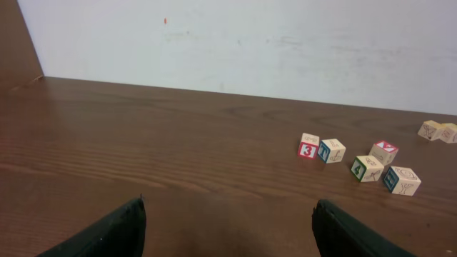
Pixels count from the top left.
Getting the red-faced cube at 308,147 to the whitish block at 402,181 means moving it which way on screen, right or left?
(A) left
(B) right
B
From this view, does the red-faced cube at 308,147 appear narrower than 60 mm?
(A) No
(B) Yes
B
